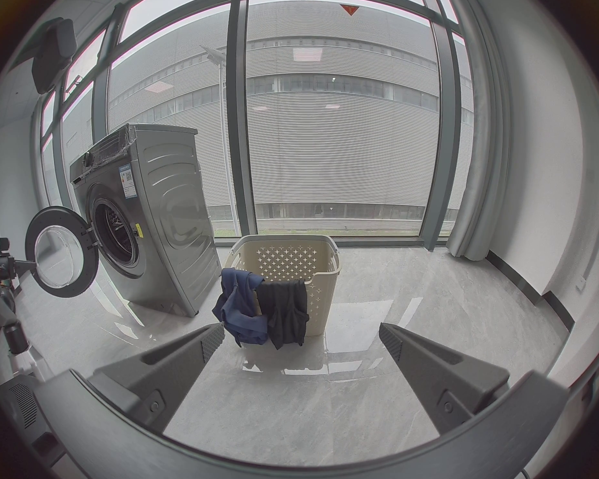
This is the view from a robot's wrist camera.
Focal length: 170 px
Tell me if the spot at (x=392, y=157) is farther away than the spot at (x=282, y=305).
yes
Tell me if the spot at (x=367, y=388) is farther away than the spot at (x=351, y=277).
no
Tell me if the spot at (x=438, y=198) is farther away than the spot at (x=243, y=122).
yes
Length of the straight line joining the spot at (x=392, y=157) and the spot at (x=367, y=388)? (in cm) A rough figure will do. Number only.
134
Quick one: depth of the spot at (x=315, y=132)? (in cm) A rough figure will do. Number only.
99
